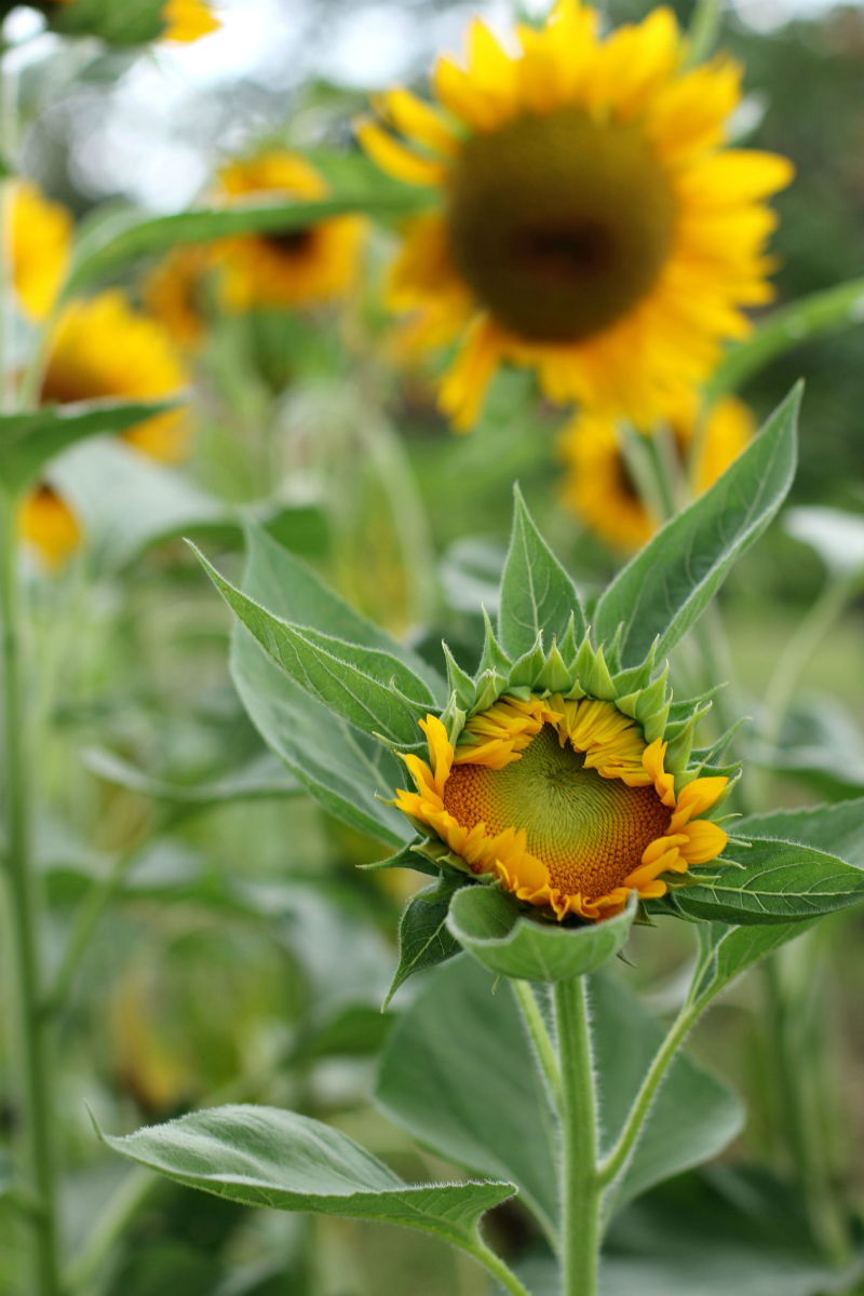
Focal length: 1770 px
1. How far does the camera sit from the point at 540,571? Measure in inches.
19.9 in
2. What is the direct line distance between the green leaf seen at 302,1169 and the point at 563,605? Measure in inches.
6.8 in
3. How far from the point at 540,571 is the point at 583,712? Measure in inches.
2.4 in
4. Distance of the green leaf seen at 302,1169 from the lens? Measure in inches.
18.7 in
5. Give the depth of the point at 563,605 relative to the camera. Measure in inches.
19.9 in
